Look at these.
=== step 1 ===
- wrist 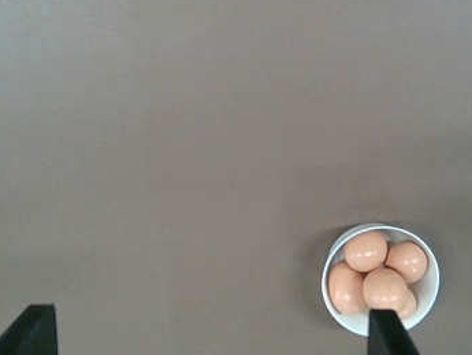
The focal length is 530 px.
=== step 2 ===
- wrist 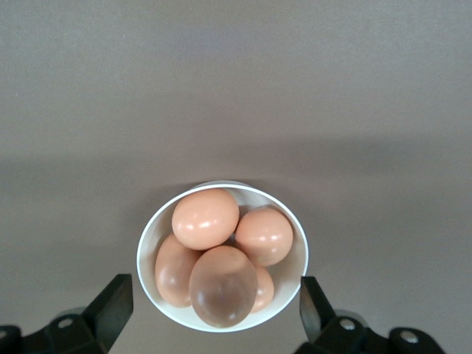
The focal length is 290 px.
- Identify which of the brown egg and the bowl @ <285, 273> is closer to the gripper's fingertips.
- The brown egg
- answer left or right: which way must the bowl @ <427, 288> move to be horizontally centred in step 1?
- Left
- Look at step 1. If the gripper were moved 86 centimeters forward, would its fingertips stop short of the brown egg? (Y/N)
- N
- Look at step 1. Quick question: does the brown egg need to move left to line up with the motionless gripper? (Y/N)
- Y
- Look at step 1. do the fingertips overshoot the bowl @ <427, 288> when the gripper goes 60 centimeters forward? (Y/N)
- Y
